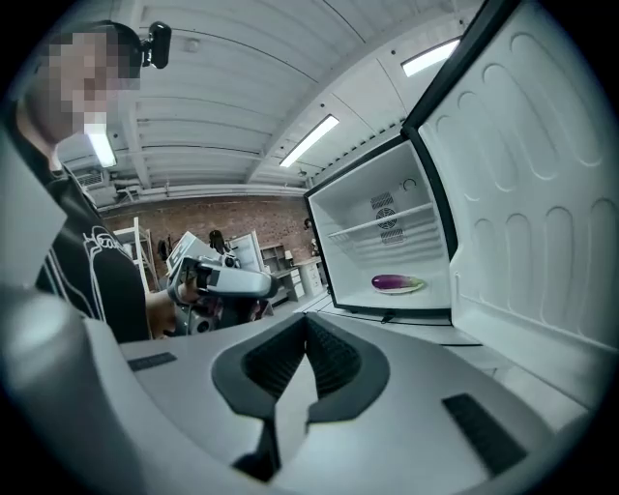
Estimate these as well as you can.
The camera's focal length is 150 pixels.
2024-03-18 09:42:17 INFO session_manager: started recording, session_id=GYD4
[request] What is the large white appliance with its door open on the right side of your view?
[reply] It is a refrigerator.
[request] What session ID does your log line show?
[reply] GYD4
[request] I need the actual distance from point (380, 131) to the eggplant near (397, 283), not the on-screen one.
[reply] My estimate is 3.39m.
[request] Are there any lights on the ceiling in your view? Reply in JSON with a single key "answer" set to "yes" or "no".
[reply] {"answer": "yes"}
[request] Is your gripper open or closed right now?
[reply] My gripper looks nearly closed, with the jaw tips together.
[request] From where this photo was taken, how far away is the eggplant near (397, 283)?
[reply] 0.44m from the camera.
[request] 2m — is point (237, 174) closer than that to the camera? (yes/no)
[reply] no
